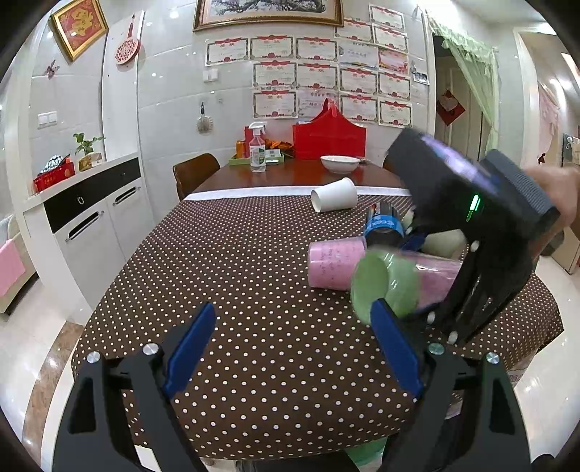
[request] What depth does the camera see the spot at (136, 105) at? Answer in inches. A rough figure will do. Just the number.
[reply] 42
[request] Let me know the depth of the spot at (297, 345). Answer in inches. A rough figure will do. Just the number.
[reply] 8
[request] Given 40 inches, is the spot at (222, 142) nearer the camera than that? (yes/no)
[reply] No
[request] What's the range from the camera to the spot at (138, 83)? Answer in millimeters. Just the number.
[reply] 975
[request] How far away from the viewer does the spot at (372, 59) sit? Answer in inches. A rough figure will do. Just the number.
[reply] 41
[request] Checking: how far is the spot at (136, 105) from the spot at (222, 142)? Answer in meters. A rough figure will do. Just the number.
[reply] 0.75
